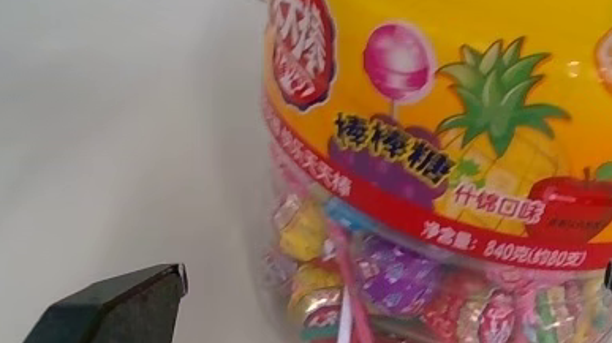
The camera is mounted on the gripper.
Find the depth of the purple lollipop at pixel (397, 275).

152 millimetres

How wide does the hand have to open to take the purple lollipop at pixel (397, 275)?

20 millimetres

